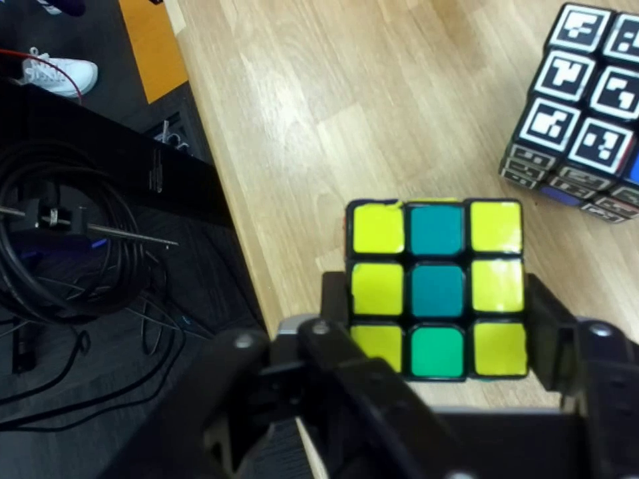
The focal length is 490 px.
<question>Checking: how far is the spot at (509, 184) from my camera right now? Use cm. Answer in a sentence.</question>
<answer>The spot at (509, 184) is at a depth of 21.7 cm.</answer>
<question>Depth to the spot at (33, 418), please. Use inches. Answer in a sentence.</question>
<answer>The distance between the lens and the spot at (33, 418) is 49.5 in.</answer>
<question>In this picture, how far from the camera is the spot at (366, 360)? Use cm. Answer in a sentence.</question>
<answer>In camera coordinates, the spot at (366, 360) has a depth of 10.2 cm.</answer>
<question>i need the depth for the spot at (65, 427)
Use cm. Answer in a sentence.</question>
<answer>The estimated depth of the spot at (65, 427) from the camera is 123.9 cm.</answer>
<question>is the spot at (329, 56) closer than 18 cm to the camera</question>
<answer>no</answer>
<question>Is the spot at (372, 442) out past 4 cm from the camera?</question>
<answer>yes</answer>
